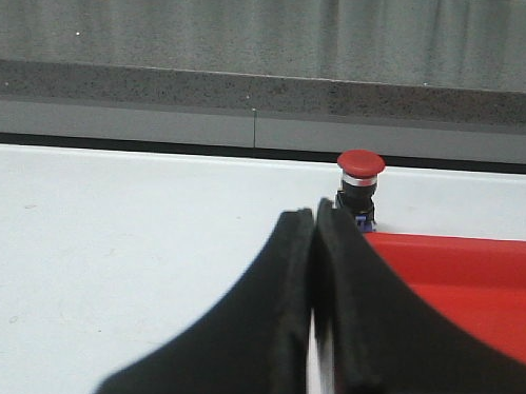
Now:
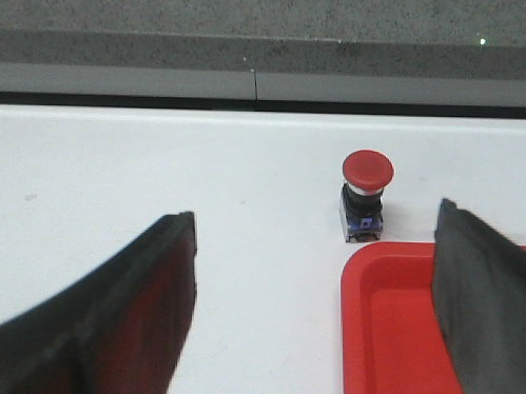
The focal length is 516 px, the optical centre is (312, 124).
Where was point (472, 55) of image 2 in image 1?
[450, 98]
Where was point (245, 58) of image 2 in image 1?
[248, 96]
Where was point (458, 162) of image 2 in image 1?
[443, 197]
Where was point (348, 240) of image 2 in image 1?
hidden
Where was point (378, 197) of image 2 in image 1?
[371, 193]
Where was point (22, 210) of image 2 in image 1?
[21, 213]
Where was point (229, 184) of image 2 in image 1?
[226, 204]
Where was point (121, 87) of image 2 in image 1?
[129, 129]
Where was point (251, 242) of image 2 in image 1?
[246, 245]
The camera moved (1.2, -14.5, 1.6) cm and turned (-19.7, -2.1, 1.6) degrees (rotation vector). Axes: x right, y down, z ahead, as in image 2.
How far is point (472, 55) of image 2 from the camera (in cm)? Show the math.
Match in image 1: (450, 98)
Lens distortion: small
With the camera's turn undone = (450, 98) rotated by (19.7, 2.1, -1.6) degrees = (480, -97)
Shift in y = -97 - 55 = -152 px
Pixels from centre = -97 - 124 = -221 px
Depth = (focal length · move down - pixels from centre · move ahead) / shift = (516 · (-14.5) - (-221) · 1.6) / (-152) = (-7482 - (-353.6)) / (-152) = -7128.4 / (-152) = 46.9 cm
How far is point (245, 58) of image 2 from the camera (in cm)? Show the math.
Match in image 1: (248, 96)
Lens distortion: small
With the camera's turn undone = (248, 96) rotated by (19.7, 2.1, -1.6) degrees = (259, -91)
Shift in y = -91 - 58 = -149 px
Pixels from centre = -91 - 124 = -215 px
Depth = (focal length · move down - pixels from centre · move ahead) / shift = (516 · (-14.5) - (-215) · 1.6) / (-149) = (-7482 - (-344)) / (-149) = -7138 / (-149) = 47.9 cm
